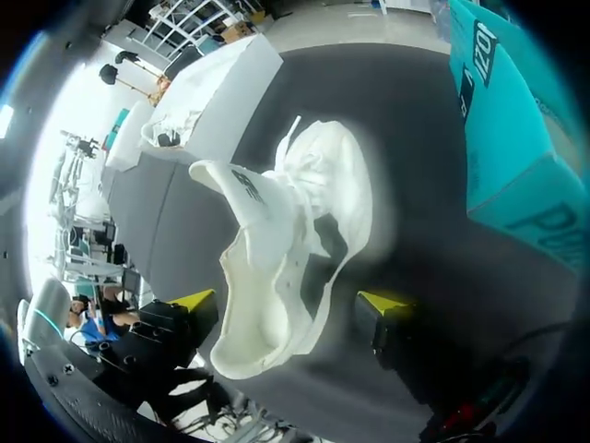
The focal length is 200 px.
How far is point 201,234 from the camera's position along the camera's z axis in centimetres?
33.4

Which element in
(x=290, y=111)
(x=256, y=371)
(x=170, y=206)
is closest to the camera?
(x=256, y=371)

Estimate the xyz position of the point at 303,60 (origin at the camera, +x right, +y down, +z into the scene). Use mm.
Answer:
(31, -337, 301)

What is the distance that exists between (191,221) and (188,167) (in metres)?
0.140

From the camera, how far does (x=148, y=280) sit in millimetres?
434

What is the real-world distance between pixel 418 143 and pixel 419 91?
0.328ft

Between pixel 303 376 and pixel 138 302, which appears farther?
pixel 138 302

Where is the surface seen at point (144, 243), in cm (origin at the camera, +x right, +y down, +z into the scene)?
(-44.3, 6.3, 47.5)

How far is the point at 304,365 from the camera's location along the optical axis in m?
0.207

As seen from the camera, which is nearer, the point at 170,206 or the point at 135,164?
the point at 170,206

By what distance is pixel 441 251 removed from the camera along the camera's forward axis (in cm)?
16.2

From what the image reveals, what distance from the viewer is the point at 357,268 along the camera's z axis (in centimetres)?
20.5

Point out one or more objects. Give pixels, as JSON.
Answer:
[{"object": "sneaker", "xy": [295, 231]}]

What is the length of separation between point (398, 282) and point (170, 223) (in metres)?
0.463

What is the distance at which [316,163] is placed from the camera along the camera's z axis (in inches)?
6.67

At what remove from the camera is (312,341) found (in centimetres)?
20.0

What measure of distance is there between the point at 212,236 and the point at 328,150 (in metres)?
0.241

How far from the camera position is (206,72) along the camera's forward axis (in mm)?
412
